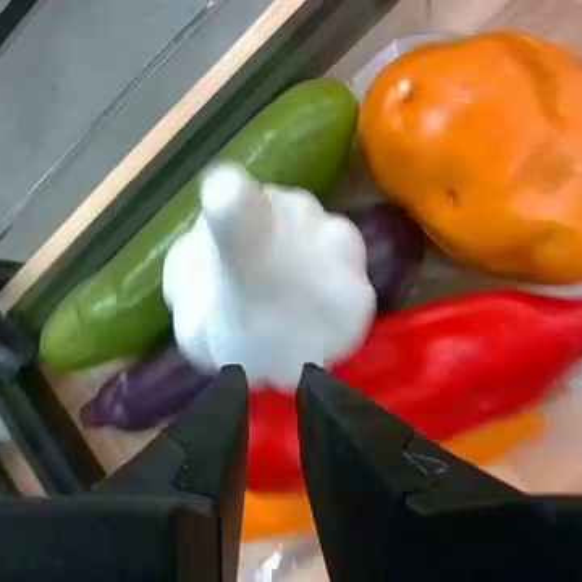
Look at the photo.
Q: Quick one: is the cucumber near (107, 324) leftward of the tool tip?
A: Yes.
Q: Measure how far the red pepper near (458, 361) is from the gripper's fingertips. [mm] Use a full sentence.
A: From the end effector fingertips to the red pepper near (458, 361) it is 73 millimeters.
Q: Tell me the along-axis distance from the gripper's tips to the cucumber near (107, 324). [mm] Use a full sentence.
A: Along the gripper's pointing direction, the cucumber near (107, 324) lies ahead of the fingertips by 90 millimeters.
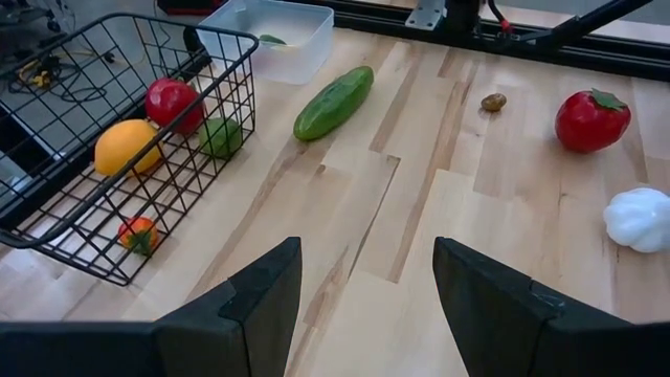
Q: Quick one: is the basket near (57, 230) leftward of the tool tip?
A: Yes.
Q: Measure how far the garlic near (635, 214) is from the gripper's fingertips. [mm] Use a full sentence.
A: From the end effector fingertips to the garlic near (635, 214) it is 326 millimeters.
Q: Tell me the along-axis distance from the gripper's tips to the basket near (57, 230). [mm] Use a full sentence.
A: Along the gripper's pointing direction, the basket near (57, 230) lies ahead of the fingertips by 97 millimeters.
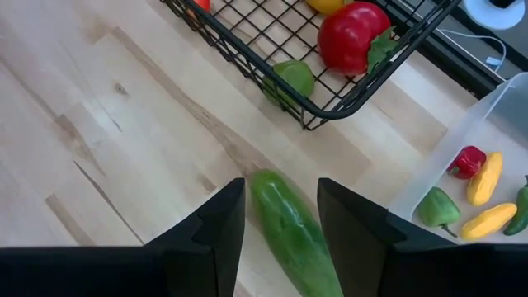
Q: Quick one: is the cucumber near (292, 232) leftward of the tool tip?
A: No.
Q: Measure how far the green pepper near (439, 211) is from the gripper's fingertips. [mm] Use a full sentence.
A: From the end effector fingertips to the green pepper near (439, 211) it is 203 millimeters.
Q: Tell me the along-axis distance from the gripper's tips to the cucumber near (292, 232). [mm] Use a full sentence.
A: Along the gripper's pointing direction, the cucumber near (292, 232) lies ahead of the fingertips by 89 millimeters.
